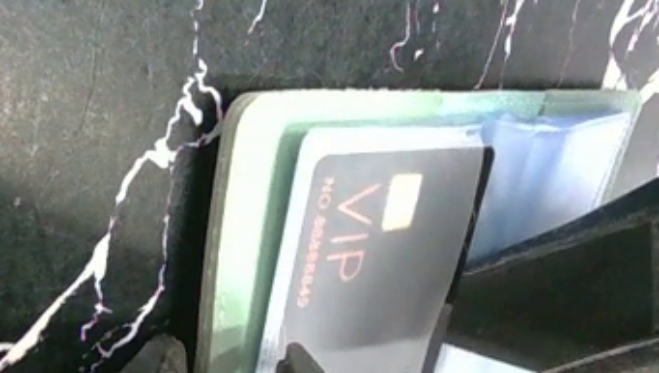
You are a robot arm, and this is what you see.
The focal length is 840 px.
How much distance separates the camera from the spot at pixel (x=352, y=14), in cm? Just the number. 15.2
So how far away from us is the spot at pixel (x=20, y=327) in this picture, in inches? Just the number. 4.7
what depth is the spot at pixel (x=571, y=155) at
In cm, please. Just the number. 21.9
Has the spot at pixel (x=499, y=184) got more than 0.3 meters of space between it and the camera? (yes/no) no
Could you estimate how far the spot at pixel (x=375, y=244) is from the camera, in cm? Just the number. 16.5
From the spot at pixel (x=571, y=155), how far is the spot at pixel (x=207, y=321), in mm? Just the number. 115
